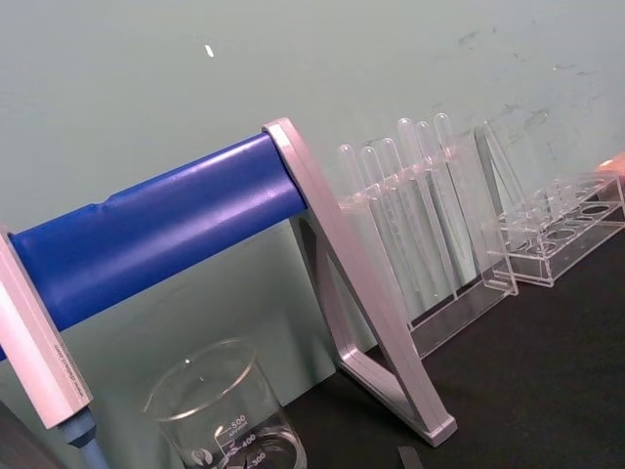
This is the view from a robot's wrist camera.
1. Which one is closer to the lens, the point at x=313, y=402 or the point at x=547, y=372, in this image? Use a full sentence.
Of the point at x=313, y=402 and the point at x=547, y=372, the lower depth value goes to the point at x=547, y=372.
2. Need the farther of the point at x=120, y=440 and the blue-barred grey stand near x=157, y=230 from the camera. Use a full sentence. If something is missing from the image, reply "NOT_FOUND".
Between the point at x=120, y=440 and the blue-barred grey stand near x=157, y=230, the one lying at greater depth is the point at x=120, y=440.
